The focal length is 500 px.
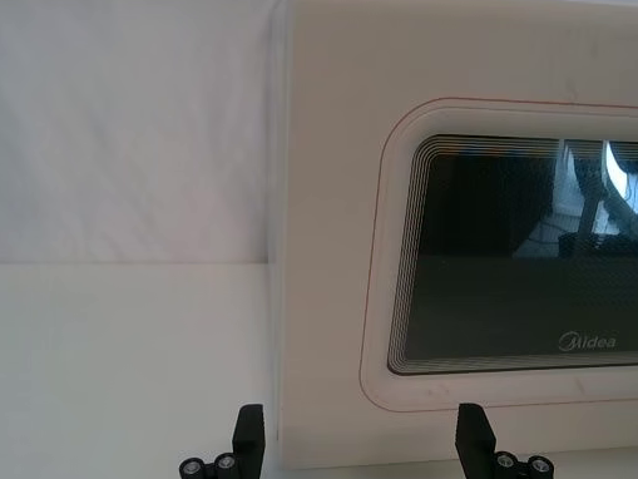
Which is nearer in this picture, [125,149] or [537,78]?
[537,78]

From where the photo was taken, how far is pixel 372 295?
0.23 meters

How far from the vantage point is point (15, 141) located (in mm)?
471

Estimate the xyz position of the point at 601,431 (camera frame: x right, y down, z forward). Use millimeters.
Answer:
(173, 118, 295)

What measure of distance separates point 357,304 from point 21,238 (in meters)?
0.43

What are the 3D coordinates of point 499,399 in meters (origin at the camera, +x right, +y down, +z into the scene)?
(0.101, 0.089, 0.272)

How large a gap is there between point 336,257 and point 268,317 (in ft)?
0.82

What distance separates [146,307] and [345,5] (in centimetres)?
35.7

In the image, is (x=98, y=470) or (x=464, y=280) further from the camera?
(x=98, y=470)

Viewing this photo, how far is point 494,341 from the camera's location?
25.8 centimetres

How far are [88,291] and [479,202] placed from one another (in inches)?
15.39

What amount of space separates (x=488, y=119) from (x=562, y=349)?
143mm

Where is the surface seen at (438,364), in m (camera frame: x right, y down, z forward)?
(0.063, 0.066, 0.259)

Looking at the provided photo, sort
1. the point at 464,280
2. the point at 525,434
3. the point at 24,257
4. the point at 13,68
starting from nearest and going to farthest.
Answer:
the point at 464,280 → the point at 525,434 → the point at 13,68 → the point at 24,257

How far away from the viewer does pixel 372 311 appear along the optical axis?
0.24 metres

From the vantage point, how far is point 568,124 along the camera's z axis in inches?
8.22

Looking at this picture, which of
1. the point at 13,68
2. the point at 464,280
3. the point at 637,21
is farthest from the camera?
the point at 13,68

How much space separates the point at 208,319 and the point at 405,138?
0.993ft

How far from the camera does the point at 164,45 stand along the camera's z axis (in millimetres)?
453

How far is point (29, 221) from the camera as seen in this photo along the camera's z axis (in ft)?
1.66

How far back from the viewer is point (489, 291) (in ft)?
0.80

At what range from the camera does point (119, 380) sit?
36.7cm

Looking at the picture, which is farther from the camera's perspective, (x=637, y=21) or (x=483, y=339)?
(x=483, y=339)
